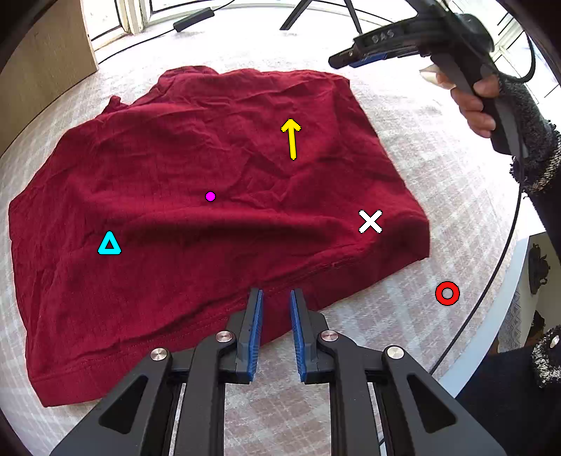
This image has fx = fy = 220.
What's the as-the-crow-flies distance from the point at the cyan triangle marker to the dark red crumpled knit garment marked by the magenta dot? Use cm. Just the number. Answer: 10.4
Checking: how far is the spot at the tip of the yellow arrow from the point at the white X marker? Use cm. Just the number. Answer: 13.3
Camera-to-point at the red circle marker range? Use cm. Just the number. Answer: 22.3
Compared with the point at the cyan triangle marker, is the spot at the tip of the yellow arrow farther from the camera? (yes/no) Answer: yes
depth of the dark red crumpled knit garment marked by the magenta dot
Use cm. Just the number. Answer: 17.4
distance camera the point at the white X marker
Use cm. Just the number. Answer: 18.7
